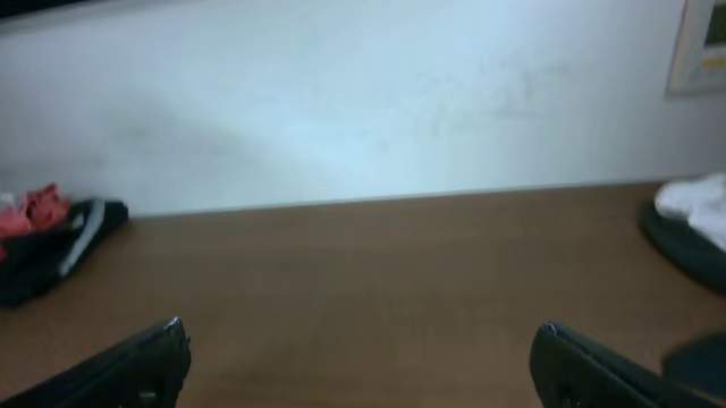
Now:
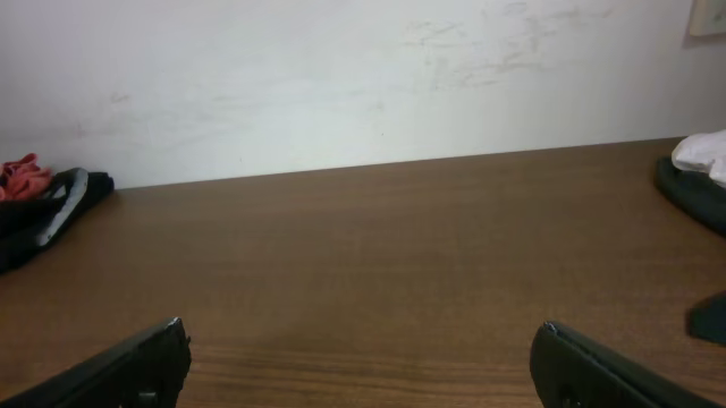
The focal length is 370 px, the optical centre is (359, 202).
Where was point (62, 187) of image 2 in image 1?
[80, 216]
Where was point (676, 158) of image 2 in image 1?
[659, 205]
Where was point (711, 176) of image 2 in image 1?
[690, 224]
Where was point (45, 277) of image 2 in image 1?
[67, 307]
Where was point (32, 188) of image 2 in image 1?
[54, 219]
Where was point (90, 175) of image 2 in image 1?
[106, 204]
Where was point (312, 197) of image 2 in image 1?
[320, 232]
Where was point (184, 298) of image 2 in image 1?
[202, 332]
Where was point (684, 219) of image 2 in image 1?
[665, 265]
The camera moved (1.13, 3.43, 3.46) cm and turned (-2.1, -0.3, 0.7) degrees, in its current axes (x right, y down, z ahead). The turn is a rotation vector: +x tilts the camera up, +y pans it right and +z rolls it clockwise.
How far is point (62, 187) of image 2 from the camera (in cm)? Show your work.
In image 1: (80, 216)
Lens distortion: small
Corrected for the turn = (80, 216) rotated by (2.1, 0.3, -0.7) degrees = (83, 206)
Parallax in x = 83 - 62 = 21 px
Pixels from centre = 83 - 359 = -276 px
Depth = (focal length * move right - pixels from centre * move ahead) / parallax = (370 * 1.13 - (-276) * 3.46) / 21 = (418.1 - (-954.96)) / 21 = 1373.06 / 21 = 65.4 cm
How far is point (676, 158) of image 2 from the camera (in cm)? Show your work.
In image 1: (659, 205)
Lens distortion: small
Corrected for the turn = (659, 205) rotated by (2.1, 0.3, -0.7) degrees = (662, 188)
Parallax in y = 188 - 158 = 30 px
Pixels from centre = 188 - 202 = -14 px
Depth = (focal length * move down - pixels from centre * move ahead) / parallax = (370 * 3.43 - (-14) * 3.46) / 30 = (1269.1 - (-48.44)) / 30 = 1317.54 / 30 = 43.9 cm
